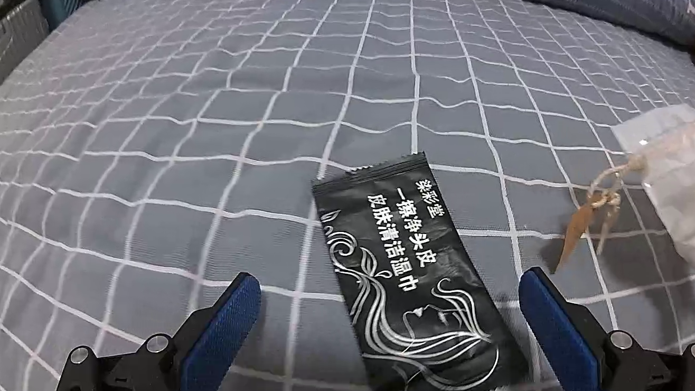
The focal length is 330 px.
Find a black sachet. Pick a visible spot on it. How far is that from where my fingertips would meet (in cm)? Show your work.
Where the fingertips would meet: at (388, 273), depth ~ 13.1 cm
Black sachet: at (413, 290), depth ~ 12.8 cm
Forward = object depth - fingertip depth = 12.8 - 13.1 = -0.3 cm
Right of the fingertips ~ 1.0 cm
Down from the fingertips ~ 0.7 cm
Total distance = sqrt(forward**2 + right**2 + down**2) = sqrt((-0.3)**2 + 1.0**2 + 0.7**2) = 1.3 cm
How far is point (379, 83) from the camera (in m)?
0.234
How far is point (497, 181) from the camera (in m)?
0.175
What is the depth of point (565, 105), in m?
0.244
